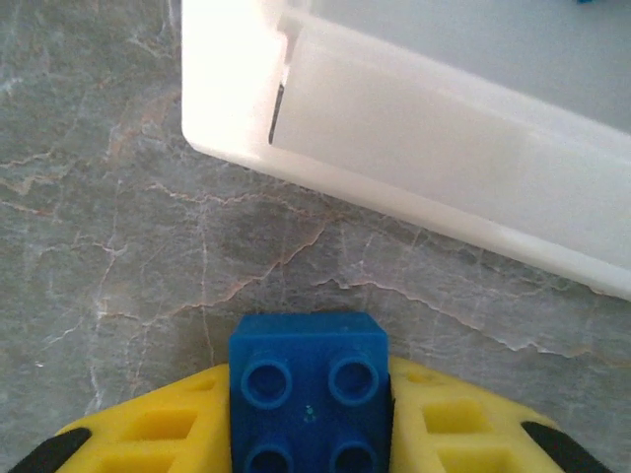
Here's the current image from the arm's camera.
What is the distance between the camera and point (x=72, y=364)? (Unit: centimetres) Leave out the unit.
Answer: 9.5
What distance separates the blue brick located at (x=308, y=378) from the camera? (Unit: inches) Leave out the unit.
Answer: 3.0
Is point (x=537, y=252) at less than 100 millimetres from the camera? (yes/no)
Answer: Yes
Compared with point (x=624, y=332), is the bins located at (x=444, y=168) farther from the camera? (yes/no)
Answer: No
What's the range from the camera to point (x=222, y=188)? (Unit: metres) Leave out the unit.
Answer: 0.098
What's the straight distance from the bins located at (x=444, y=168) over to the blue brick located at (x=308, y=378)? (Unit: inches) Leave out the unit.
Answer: 1.8
